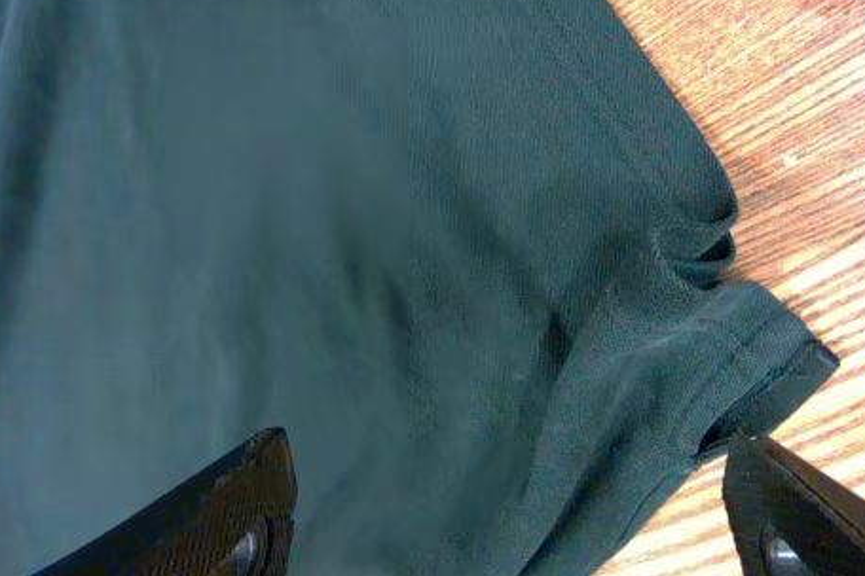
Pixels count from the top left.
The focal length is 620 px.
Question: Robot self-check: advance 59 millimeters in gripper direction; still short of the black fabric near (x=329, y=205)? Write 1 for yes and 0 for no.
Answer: 1

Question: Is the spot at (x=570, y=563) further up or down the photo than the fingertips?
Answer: Down.

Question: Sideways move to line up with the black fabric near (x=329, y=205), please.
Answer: Left 63 millimeters.

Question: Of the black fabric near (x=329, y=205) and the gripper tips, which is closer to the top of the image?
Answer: The black fabric near (x=329, y=205).

